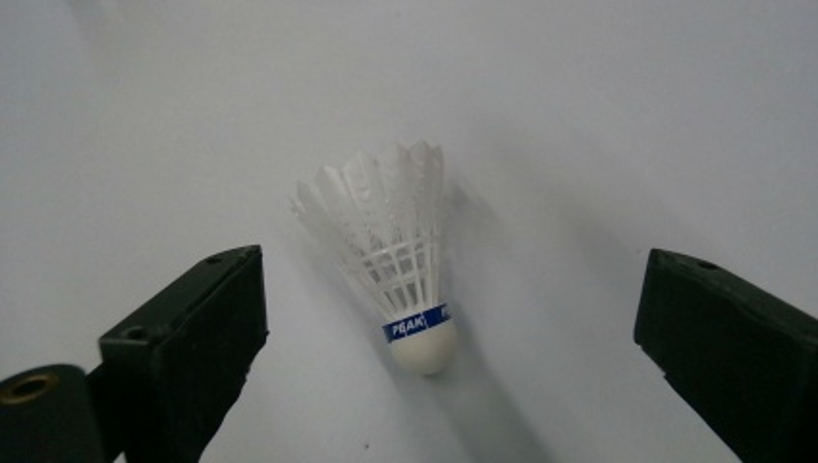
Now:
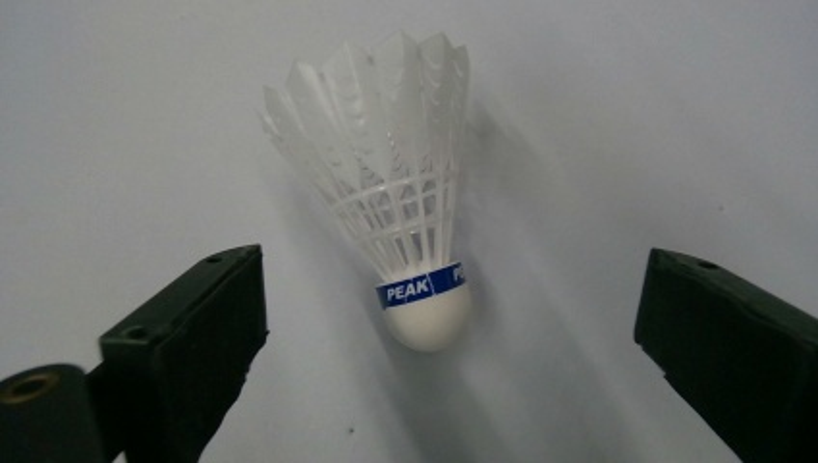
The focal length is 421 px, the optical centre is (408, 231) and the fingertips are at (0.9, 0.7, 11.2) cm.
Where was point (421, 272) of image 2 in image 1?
[417, 311]
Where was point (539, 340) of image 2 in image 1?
[513, 363]
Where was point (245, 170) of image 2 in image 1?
[269, 240]
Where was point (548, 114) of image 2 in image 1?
[507, 187]
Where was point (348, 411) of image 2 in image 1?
[363, 430]
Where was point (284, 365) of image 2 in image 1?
[306, 395]
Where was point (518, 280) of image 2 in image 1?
[492, 316]
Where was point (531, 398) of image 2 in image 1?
[512, 411]
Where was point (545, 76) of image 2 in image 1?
[502, 158]
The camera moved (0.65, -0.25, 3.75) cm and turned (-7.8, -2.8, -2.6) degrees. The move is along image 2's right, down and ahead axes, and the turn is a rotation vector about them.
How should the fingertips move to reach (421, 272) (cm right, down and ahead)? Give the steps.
Match in image 1: (417, 311)
Lens distortion: small
With the camera's turn undone = (417, 311) rotated by (7.8, 2.8, 2.6) degrees = (435, 254)
Disparity in y = 254 − 272 = -18 px
Pixels from centre = 254 − 231 = 23 px
Depth = (focal length × move down − pixels from centre × move ahead) ÷ disparity = (421 × (-0.25) − 23 × 3.75) ÷ (-18) = (-105.25 − 86.25) ÷ (-18) = -191.5 ÷ (-18) = 10.6 cm
Right of the camera = (x − centre x) × depth ÷ focal length = (421 − 408) × 10.6 ÷ 421 = 0.3 cm
Down from the camera = (y − centre y) × depth ÷ focal length = (272 − 231) × 10.6 ÷ 421 = 1.0 cm
From the fingertips = (right, down, depth) − fingertips = (0.3, 1.0, 10.6) − (0.9, 0.7, 11.2) = (-0.6, 0.3, -0.6) cm
Would the fingertips close on that exact spot? yes
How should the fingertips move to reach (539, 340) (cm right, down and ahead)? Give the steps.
Match in image 1: (513, 363)
Lens distortion: small
With the camera's turn undone = (513, 363) rotated by (7.8, 2.8, 2.6) degrees = (527, 308)
Disparity in y = 308 − 340 = -32 px
Pixels from centre = 308 − 231 = 77 px
Depth = (focal length × move down − pixels from centre × move ahead) ÷ disparity = (421 × (-0.25) − 77 × 3.75) ÷ (-32) = (-105.25 − 288.75) ÷ (-32) = -394 ÷ (-32) = 12.3 cm
Right of the camera = (x − centre x) × depth ÷ focal length = (539 − 408) × 12.3 ÷ 421 = 3.8 cm
Down from the camera = (y − centre y) × depth ÷ focal length = (340 − 231) × 12.3 ÷ 421 = 3.2 cm
From the fingertips = (right, down, depth) − fingertips = (3.8, 3.2, 12.3) − (0.9, 0.7, 11.2) = (2.9, 2.5, 1.1) cm
Would the fingertips close on that exact spot? no
